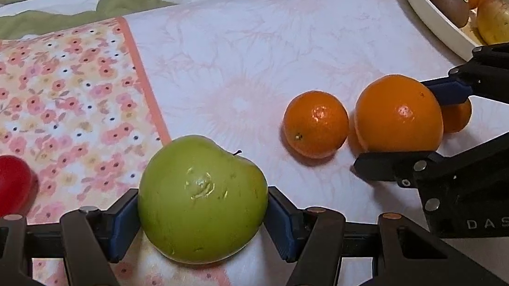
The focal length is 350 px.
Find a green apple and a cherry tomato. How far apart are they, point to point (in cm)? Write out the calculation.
Green apple: at (203, 199), depth ≈ 12.2 cm
Cherry tomato: at (4, 184), depth ≈ 14.7 cm
Gap across the image ≈ 9.7 cm
Depth gap = 14.7 − 12.2 = 2.5 cm
Distance = √(gap across the image² + depth gap²) = √(9.7² + 2.5²) = 10.0 cm
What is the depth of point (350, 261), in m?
0.162
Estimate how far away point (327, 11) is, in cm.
27.7
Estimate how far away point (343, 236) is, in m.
0.091
